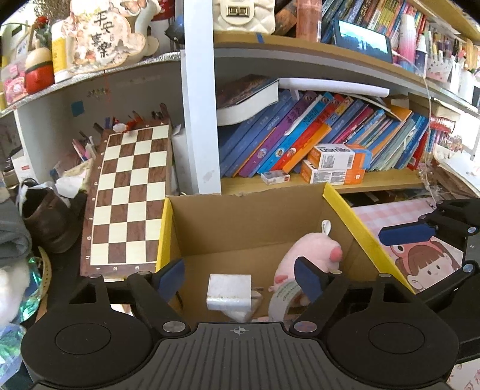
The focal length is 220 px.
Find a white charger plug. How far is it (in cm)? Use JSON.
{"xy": [229, 289], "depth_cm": 24.1}
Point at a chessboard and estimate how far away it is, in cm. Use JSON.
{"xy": [129, 198], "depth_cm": 31.6}
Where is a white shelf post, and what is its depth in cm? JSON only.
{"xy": [199, 105], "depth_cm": 29.5}
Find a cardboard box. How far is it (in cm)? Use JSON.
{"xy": [354, 222], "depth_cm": 25.4}
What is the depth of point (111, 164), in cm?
34.0
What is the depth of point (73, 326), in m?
0.049
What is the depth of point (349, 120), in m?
0.436
